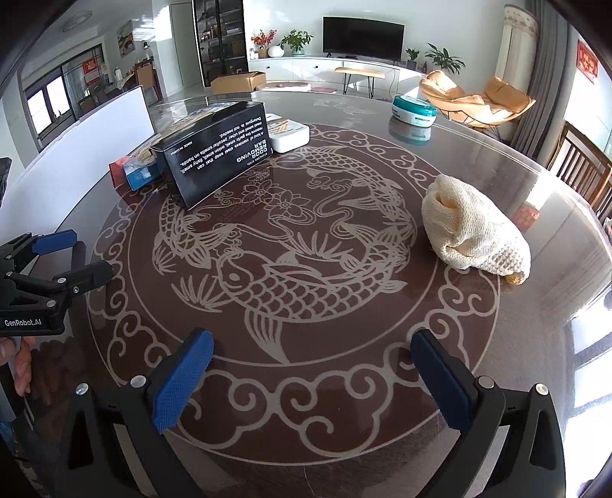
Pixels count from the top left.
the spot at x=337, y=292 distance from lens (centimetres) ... 13.5
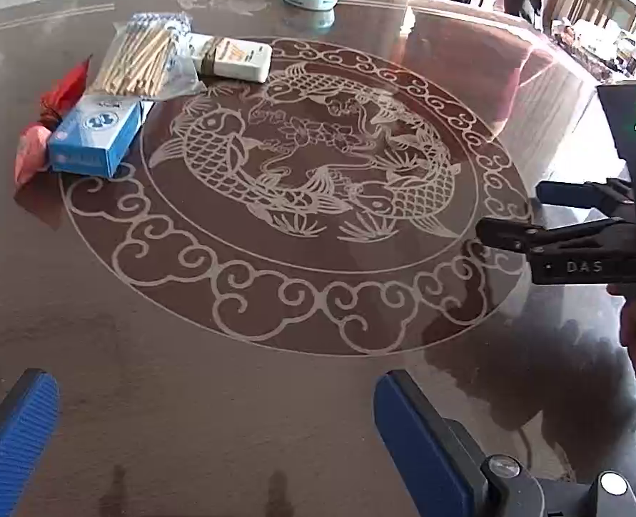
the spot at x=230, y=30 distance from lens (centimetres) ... 39.9
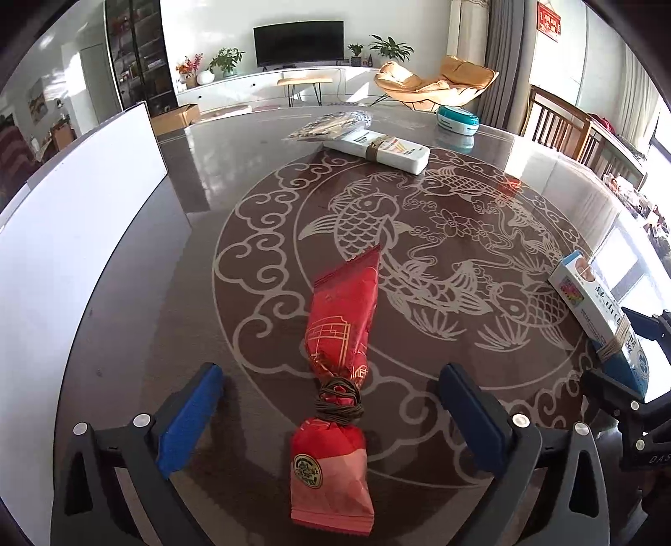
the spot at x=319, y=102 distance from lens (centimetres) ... 195.6
